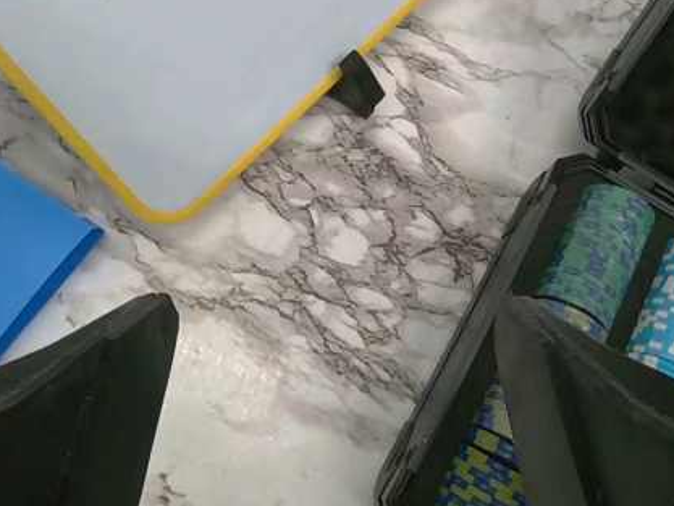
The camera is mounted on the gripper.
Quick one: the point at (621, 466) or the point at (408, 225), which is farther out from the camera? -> the point at (408, 225)
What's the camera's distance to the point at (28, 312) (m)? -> 0.304 m
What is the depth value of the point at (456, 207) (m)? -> 0.362 m
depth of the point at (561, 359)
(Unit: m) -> 0.103 m
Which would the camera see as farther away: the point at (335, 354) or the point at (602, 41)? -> the point at (602, 41)
